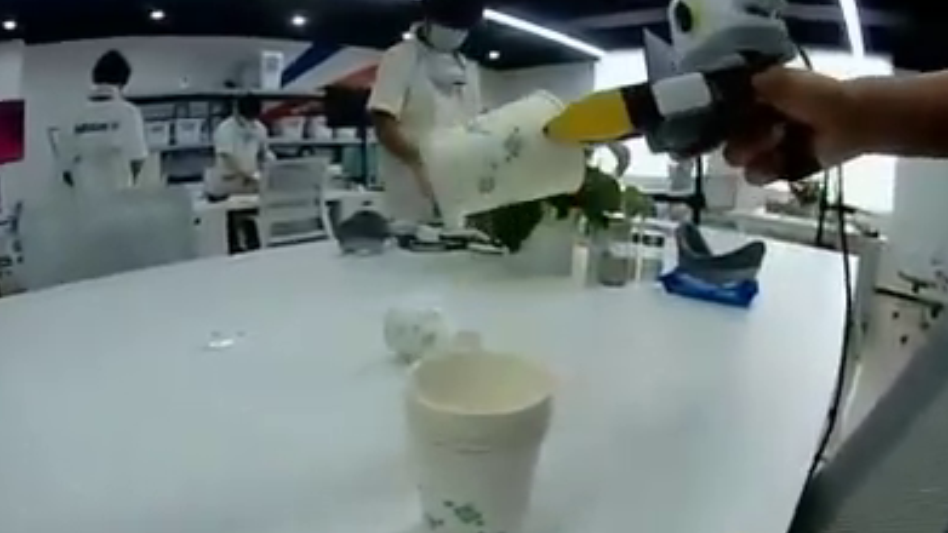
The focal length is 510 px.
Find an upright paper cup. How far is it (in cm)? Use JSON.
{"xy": [476, 446], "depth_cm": 22.2}
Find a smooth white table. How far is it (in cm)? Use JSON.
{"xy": [37, 463], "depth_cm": 29.9}
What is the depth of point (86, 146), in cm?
177.6
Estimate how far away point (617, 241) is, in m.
0.89
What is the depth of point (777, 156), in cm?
28.4
